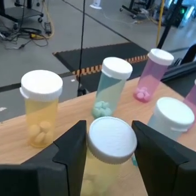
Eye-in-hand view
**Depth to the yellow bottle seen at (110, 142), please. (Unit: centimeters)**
8.7 cm.

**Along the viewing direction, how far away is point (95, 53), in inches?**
88.1 in.

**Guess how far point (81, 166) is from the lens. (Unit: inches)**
3.4 in.

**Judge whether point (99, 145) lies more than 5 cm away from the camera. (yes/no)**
Yes.

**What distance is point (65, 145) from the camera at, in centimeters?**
7.1 cm.

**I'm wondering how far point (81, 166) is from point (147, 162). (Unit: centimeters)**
3.2 cm.

